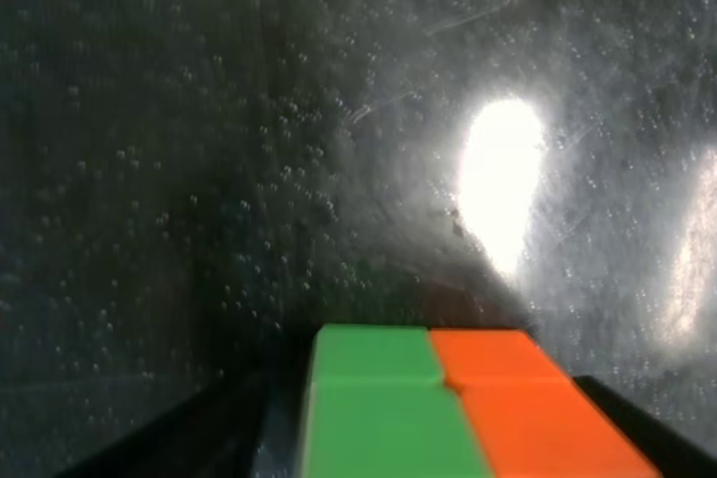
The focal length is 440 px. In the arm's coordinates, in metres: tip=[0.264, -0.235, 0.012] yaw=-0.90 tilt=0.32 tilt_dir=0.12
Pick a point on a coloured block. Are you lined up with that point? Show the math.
Coloured block: at (389, 432)
Spot straight below the gripper: (413, 355)
Offset right in the image ~ -0.010 m
Offset up in the image ~ 0.009 m, ignoring height (the point only appears below the landing spot because of the viewpoint)
Image right, in the arm's axes = (cos(yaw), sin(yaw)) = (cos(-0.90), sin(-0.90)) = (0.622, -0.783)
Image up, in the arm's axes = (-sin(yaw), cos(yaw)) = (0.783, 0.622)
Move = offset right * image right + offset up * image up = -0.010 * (0.622, -0.783) + 0.009 * (0.783, 0.622) = (0.001, 0.013) m
Goal = tip + move = (0.264, -0.235) + (0.001, 0.013) = (0.265, -0.222) m
Length of the move = sqrt(0.001**2 + 0.013**2) = 0.013 m
Lined up (within 0.02 m)? 0.013 < 0.02, so yes
